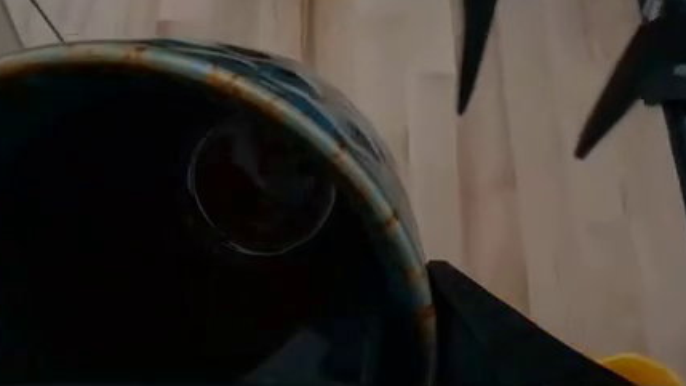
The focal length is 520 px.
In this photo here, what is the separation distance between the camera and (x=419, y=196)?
431mm

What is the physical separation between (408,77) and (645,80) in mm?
262

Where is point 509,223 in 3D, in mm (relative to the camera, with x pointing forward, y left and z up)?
(426, -139, -25)

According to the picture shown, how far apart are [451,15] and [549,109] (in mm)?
131

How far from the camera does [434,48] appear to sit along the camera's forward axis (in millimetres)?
484

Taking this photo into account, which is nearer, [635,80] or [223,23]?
[635,80]

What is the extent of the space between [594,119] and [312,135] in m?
0.206

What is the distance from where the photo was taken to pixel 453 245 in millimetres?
417

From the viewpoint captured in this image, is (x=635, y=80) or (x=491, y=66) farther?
(x=491, y=66)

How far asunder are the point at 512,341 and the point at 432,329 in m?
0.017

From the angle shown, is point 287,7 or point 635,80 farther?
point 287,7

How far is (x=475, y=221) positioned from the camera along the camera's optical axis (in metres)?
0.425

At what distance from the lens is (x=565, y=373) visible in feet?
0.200

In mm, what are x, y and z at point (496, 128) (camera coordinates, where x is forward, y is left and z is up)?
(456, -137, 57)

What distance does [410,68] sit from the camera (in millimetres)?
475

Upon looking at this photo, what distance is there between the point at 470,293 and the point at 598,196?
404 millimetres

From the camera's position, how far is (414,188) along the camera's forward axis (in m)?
0.433

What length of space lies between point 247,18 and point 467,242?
0.286 metres

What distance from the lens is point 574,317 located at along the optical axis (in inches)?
15.75

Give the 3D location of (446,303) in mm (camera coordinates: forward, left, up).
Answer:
(85, -17, -18)

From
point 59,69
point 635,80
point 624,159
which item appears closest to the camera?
point 59,69

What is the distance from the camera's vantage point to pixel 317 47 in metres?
0.479

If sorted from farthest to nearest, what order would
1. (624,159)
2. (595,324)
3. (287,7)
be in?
(287,7), (624,159), (595,324)
